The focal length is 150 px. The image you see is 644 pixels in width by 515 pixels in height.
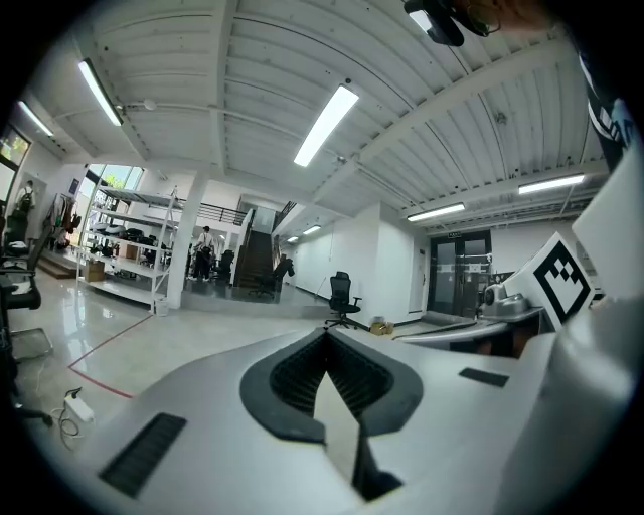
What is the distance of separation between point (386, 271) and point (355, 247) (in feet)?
3.053

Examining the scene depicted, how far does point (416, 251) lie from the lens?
376.9 cm

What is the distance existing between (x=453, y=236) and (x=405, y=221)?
136.9 cm

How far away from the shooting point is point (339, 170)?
2.379 m

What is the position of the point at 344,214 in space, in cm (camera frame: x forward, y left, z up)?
(373.0, -56.0, 107.4)

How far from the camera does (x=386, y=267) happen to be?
308.1 centimetres

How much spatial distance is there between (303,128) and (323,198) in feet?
5.948

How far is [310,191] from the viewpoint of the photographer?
10.594 feet

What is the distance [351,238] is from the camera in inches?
149.68

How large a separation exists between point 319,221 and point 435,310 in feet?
15.052

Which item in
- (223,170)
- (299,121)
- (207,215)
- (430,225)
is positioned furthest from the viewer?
(207,215)

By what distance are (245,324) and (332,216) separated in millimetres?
3586

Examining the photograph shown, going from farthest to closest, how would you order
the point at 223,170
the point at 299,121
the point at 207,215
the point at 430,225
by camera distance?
the point at 207,215, the point at 430,225, the point at 223,170, the point at 299,121

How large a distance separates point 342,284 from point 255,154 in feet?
9.759

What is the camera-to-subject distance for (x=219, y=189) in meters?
6.495

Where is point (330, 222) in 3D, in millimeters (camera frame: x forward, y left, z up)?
(4889, -264, 1128)

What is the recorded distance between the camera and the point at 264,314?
9.258 feet

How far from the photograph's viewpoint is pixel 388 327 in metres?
2.699

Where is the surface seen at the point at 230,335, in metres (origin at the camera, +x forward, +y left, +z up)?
(1.756, 1.256, -1.080)

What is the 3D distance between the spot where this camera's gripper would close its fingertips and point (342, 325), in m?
3.140

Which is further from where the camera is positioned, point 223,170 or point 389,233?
point 389,233

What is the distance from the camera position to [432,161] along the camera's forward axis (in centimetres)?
173.5

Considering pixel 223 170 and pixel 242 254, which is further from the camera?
pixel 242 254

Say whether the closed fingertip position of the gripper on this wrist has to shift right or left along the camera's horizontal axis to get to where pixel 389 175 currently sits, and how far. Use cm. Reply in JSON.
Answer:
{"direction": "right", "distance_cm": 115.1}

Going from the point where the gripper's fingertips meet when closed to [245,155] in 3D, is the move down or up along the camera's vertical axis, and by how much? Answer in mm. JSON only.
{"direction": "up", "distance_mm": 1825}

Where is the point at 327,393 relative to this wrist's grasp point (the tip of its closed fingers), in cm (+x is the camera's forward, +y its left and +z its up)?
(91.3, -3.4, -110.9)

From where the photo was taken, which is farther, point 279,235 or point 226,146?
point 279,235
